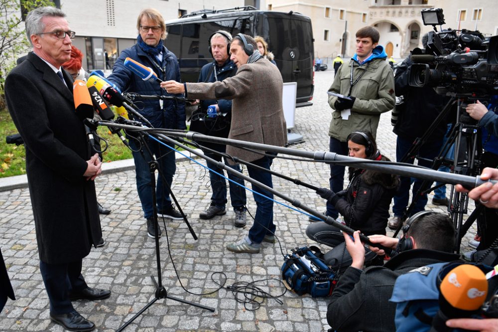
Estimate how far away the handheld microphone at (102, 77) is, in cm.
279.1
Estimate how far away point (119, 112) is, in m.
2.82
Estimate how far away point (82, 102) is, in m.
2.36
